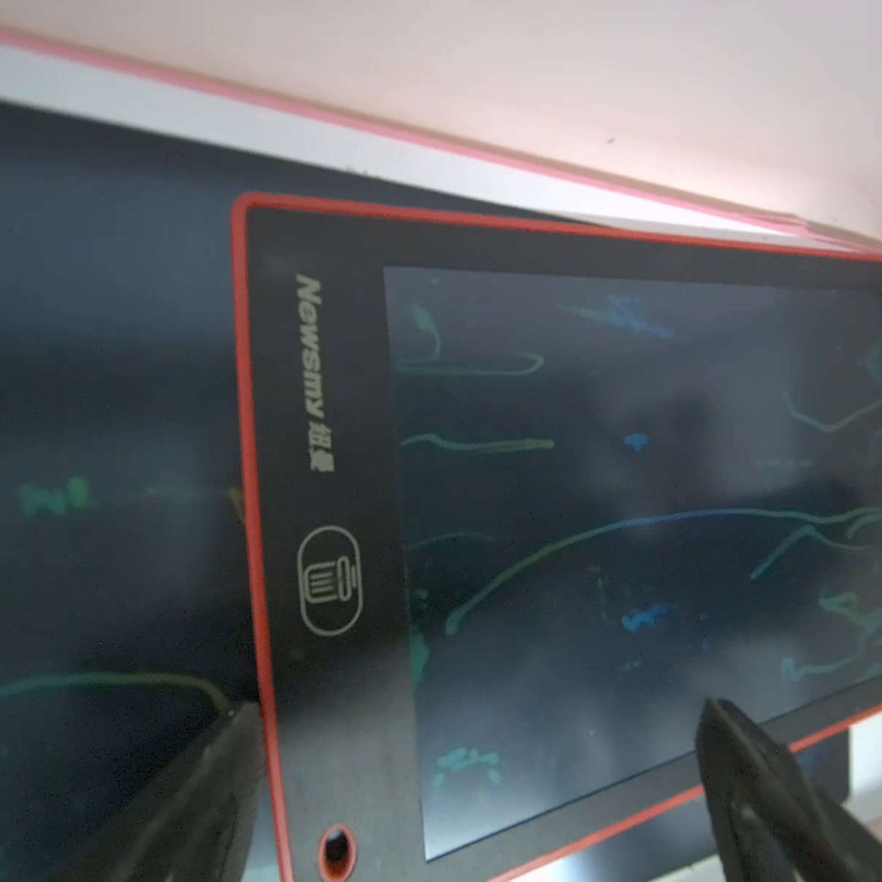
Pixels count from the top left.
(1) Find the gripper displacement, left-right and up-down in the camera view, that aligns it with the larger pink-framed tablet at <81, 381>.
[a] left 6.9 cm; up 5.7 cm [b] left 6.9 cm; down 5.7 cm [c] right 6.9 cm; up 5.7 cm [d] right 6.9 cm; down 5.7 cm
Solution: [a]
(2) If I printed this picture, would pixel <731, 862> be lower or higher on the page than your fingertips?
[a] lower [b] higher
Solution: [a]
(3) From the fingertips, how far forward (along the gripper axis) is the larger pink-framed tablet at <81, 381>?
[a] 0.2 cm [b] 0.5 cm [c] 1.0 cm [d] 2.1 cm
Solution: [d]
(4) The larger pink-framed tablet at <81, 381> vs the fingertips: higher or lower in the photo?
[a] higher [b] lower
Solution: [a]
